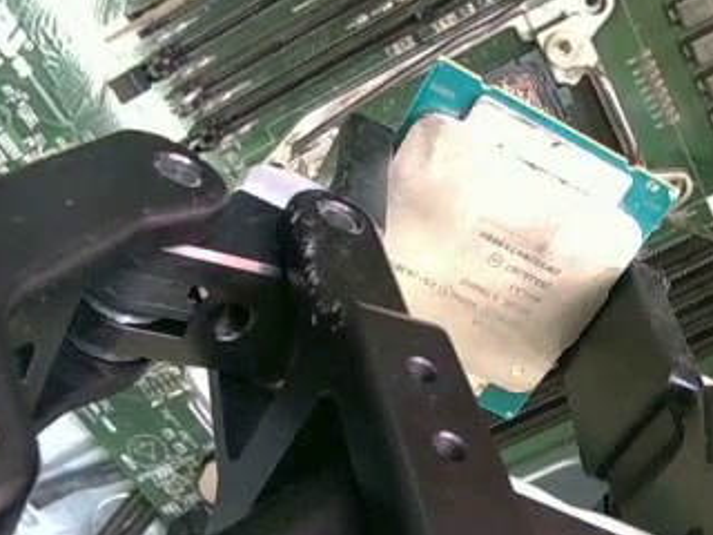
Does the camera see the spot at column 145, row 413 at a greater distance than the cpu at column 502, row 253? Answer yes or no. Yes
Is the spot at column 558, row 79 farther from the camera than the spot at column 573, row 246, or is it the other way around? The spot at column 558, row 79
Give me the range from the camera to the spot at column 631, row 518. About 11.7 centimetres
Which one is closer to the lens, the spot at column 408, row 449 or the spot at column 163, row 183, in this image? The spot at column 408, row 449
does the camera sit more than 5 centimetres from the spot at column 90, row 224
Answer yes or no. Yes
